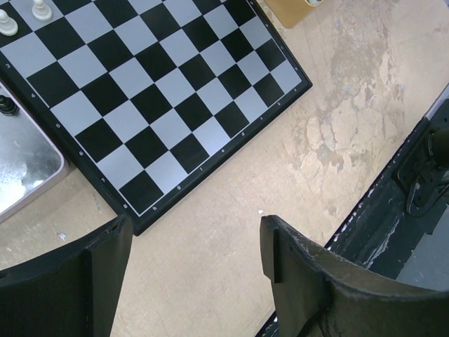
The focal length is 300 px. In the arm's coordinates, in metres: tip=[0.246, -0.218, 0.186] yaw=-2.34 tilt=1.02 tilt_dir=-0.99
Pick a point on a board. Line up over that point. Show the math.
Board: at (152, 81)
Where the gripper would land: (151, 220)
Offset right in the image ≈ -0.006 m
Offset up in the image ≈ 0.139 m
Image right, in the arm's axes = (cos(yaw), sin(yaw)) = (cos(-2.34), sin(-2.34)) = (-0.696, -0.718)
Image up, in the arm's axes = (-sin(yaw), cos(yaw)) = (0.718, -0.696)
Move = offset right × image right + offset up × image up = -0.006 × (-0.696, -0.718) + 0.139 × (0.718, -0.696) = (0.104, -0.092) m
Target = tip + move = (0.246, -0.218) + (0.104, -0.092) = (0.350, -0.310) m
Distance to move = √(0.104² + (-0.092)²) = 0.139 m
Already lined up (within 0.02 m)? 0.139 ≥ 0.02, so no
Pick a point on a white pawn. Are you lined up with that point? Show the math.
White pawn: at (7, 27)
Where the gripper would land: (151, 220)
Offset right in the image ≈ -0.133 m
Offset up in the image ≈ 0.165 m
Image right, in the arm's axes = (cos(yaw), sin(yaw)) = (cos(-2.34), sin(-2.34)) = (-0.696, -0.718)
Image up, in the arm's axes = (-sin(yaw), cos(yaw)) = (0.718, -0.696)
Move = offset right × image right + offset up × image up = -0.133 × (-0.696, -0.718) + 0.165 × (0.718, -0.696) = (0.211, -0.019) m
Target = tip + move = (0.246, -0.218) + (0.211, -0.019) = (0.457, -0.237) m
Distance to move = √(0.211² + (-0.019)²) = 0.212 m
Lined up (within 0.02 m)? 0.212 ≥ 0.02, so no
